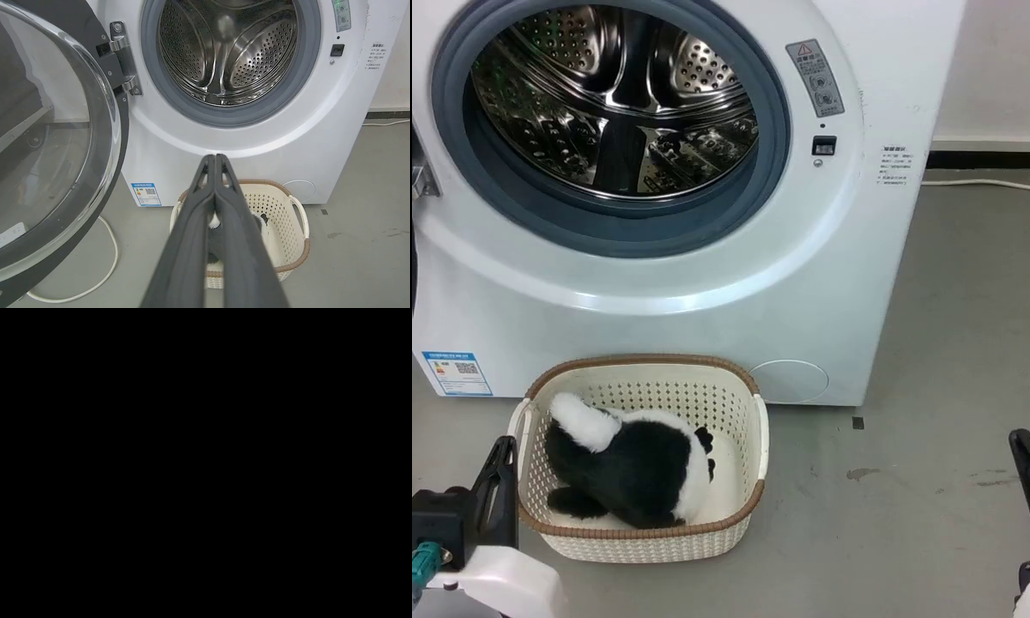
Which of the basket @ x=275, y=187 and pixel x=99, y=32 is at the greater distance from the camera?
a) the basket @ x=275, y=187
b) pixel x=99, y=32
a)

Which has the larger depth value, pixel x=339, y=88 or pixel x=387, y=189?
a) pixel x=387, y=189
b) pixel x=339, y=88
a)

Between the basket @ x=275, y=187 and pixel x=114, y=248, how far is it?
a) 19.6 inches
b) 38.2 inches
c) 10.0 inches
a)

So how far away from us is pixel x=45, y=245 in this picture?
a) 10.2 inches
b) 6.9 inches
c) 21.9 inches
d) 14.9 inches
a)

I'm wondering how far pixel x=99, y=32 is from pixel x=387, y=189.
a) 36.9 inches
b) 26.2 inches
a)

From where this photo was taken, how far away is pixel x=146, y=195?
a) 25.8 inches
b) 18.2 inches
a)

